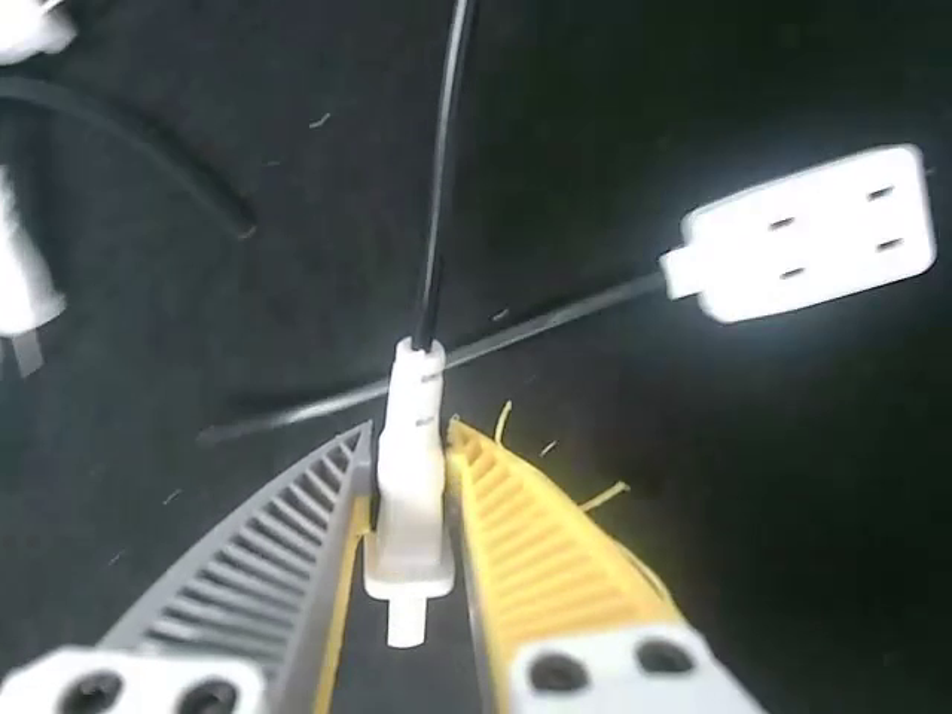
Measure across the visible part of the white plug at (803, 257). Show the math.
Physical span ≈ 3.1 cm
Opposite edges: (781, 179), (817, 303)
Span in pixels = √((817 − 781)² + (303 − 179)²) = 129 px
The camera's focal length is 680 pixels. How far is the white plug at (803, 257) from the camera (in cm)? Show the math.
Distance = focal length × physical span / span in pixels = 680 × 3.1 / 129 = 16.3 cm
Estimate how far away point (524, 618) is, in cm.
8.5
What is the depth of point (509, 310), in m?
0.187
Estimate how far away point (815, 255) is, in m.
0.163
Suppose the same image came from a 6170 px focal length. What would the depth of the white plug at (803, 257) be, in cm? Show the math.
Distance = focal length × physical span / span in pixels = 6170 × 3.1 / 129 = 148.3 cm
